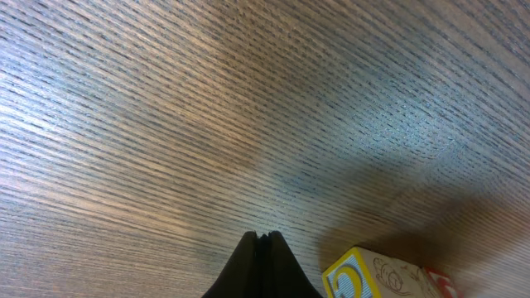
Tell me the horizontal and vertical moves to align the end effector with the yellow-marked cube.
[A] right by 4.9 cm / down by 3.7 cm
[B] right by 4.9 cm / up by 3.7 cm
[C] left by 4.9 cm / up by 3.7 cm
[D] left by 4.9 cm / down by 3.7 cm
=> [A]
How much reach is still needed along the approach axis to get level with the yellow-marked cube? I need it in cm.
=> 1.8 cm
